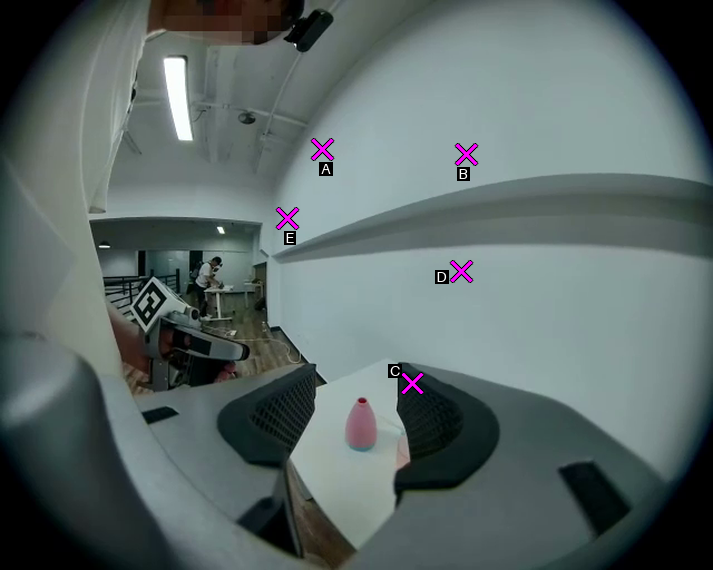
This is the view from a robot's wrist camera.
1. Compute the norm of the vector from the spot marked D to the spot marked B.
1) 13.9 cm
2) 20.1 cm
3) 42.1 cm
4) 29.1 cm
3) 42.1 cm
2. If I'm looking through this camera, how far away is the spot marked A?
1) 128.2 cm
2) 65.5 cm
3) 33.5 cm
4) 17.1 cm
1) 128.2 cm
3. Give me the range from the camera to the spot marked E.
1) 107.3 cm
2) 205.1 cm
2) 205.1 cm
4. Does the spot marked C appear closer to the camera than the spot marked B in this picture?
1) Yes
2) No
1) Yes
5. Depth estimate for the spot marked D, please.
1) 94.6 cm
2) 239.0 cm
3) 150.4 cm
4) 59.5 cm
4) 59.5 cm
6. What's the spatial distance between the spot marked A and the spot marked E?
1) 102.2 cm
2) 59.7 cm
1) 102.2 cm
